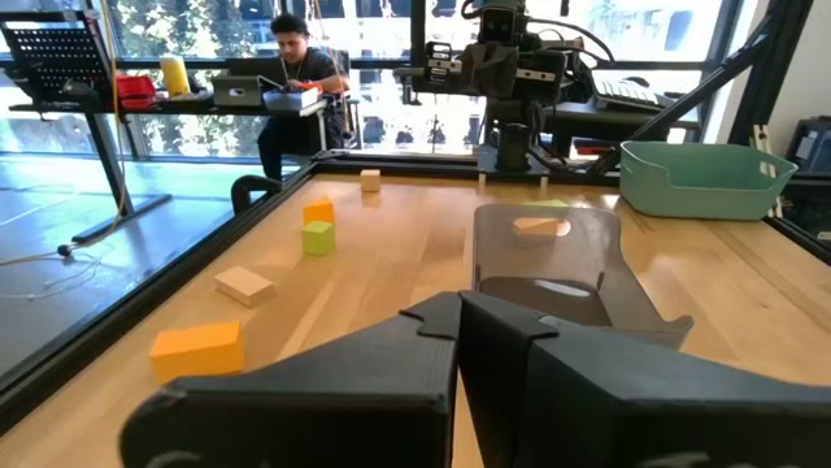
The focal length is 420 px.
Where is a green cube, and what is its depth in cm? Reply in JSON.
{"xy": [318, 232], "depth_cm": 50.3}
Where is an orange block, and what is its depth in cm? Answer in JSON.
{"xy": [203, 350], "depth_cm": 31.9}
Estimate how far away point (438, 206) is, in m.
0.662
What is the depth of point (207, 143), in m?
3.331
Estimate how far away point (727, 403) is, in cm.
4.3
